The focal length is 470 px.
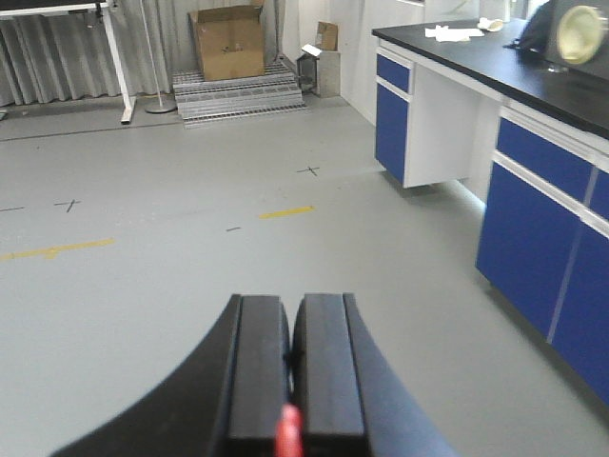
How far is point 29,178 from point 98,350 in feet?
5.33

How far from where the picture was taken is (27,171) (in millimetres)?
2810

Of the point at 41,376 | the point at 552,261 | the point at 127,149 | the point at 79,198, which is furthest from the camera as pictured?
the point at 127,149

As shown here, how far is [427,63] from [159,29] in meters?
2.79

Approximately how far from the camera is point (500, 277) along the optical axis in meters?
1.55

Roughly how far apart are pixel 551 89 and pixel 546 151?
0.18 m

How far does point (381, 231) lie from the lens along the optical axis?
6.722ft

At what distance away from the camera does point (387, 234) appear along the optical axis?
79.96 inches

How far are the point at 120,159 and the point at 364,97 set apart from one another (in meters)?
1.72

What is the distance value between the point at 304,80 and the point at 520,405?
10.305ft

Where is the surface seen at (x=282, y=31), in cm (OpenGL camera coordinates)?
(-10.0, 154.7, -415.6)

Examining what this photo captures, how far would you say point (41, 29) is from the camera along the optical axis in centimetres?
365.2

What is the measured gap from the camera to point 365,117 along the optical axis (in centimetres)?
338.7

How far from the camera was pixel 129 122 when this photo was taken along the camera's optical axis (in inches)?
138.28

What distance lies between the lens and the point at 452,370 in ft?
4.54

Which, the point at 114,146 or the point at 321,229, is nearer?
the point at 321,229

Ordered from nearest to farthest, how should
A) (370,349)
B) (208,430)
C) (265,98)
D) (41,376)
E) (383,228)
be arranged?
(208,430) < (370,349) < (41,376) < (383,228) < (265,98)

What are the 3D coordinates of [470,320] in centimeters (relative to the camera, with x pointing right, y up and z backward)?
(58.4, -37.4, -155.7)

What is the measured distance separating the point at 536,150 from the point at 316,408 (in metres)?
1.38

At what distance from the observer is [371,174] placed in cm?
256.1

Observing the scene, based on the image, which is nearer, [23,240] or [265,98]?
[23,240]

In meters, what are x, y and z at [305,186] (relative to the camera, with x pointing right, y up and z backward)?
(0.066, 0.111, -2.469)

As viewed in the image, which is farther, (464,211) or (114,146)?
(114,146)
